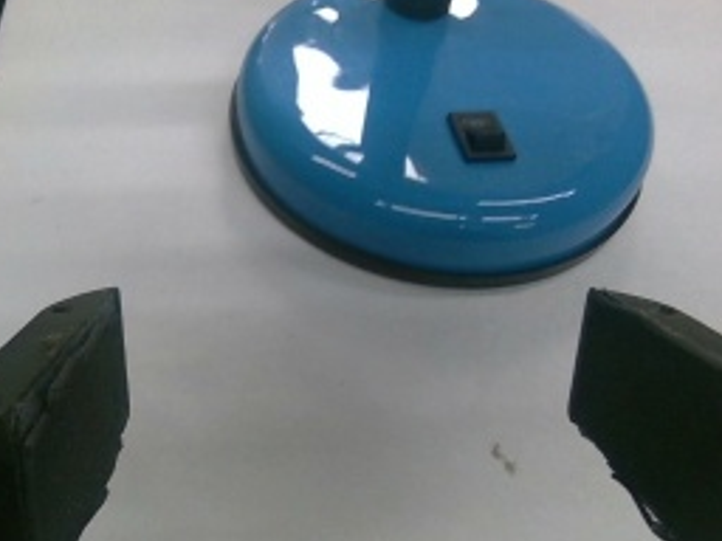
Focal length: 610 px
Input: From where this photo was taken, how far away is the small black switch, in meters?
Output: 0.177
Input: Could you tell me the width of the small black switch, in meters?
Output: 0.014
